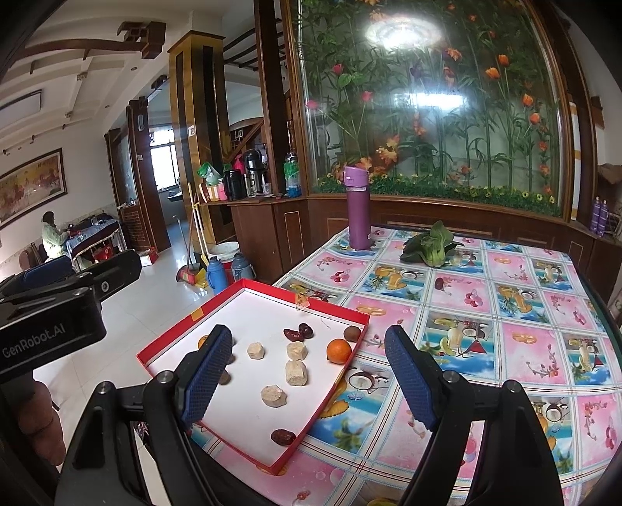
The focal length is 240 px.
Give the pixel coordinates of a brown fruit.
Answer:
[353, 333]

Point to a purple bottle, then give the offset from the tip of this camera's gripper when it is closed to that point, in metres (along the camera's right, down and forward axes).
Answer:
[358,210], offset (0.129, -0.174, 0.475)

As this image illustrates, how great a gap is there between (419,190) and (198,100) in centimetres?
197.4

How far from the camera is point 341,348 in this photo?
0.291m

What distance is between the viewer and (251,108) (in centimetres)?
452.9

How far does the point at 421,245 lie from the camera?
498 mm

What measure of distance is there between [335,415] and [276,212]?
1474 mm

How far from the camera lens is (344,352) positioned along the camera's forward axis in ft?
0.943

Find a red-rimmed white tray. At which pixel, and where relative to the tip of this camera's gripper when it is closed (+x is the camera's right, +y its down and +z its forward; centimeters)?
(338, 311), offset (4.7, 4.1, 24.6)

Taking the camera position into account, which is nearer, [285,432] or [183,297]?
[285,432]

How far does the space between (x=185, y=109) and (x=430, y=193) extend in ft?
7.022

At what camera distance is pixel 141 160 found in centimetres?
266.1

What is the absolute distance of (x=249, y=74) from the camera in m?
3.260

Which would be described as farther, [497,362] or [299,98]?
[299,98]

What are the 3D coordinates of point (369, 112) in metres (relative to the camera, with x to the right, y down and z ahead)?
(0.369, -0.913, 1.211)

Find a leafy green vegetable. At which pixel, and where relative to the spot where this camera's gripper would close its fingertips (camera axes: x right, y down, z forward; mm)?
(429, 247), offset (272, -72, 359)

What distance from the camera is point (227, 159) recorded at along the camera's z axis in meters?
2.050

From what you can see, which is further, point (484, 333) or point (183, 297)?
point (183, 297)

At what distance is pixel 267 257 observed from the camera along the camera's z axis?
1.787 meters

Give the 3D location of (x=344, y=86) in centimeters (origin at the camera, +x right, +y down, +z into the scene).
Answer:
(22.7, -111.0, 119.4)

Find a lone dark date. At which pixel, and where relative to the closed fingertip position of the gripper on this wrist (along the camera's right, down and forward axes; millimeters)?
(439, 283), offset (262, 4, 299)

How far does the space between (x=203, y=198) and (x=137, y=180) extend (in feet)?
6.445
